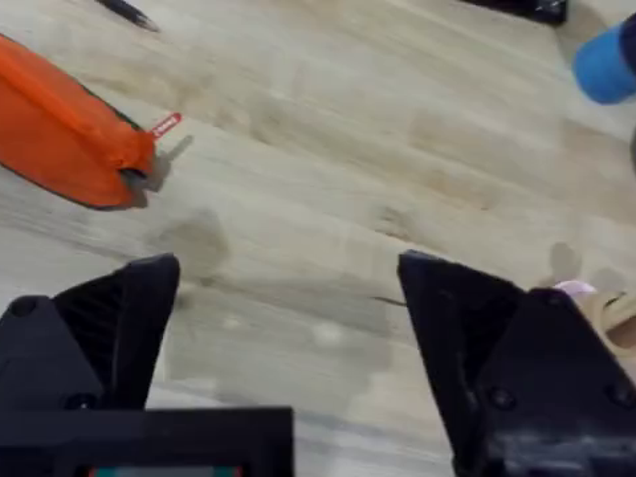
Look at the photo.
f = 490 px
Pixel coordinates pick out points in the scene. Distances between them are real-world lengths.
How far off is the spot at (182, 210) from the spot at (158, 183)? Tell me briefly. Around 3.0cm.
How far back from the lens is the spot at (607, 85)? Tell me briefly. 51.2cm.
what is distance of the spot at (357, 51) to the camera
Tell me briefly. Approximately 47.0cm.
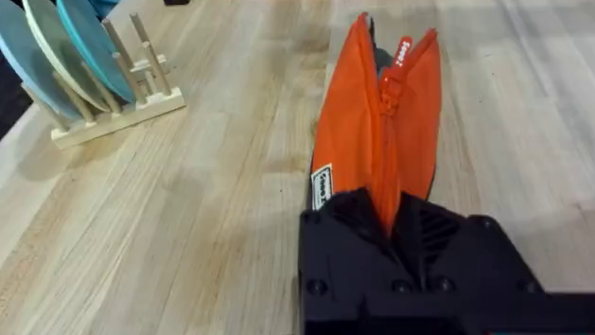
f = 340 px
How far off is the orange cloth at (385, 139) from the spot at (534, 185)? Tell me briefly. Around 17.7cm.
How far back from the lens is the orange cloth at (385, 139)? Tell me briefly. 19.4cm.
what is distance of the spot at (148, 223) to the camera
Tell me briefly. Approximately 27.6cm.
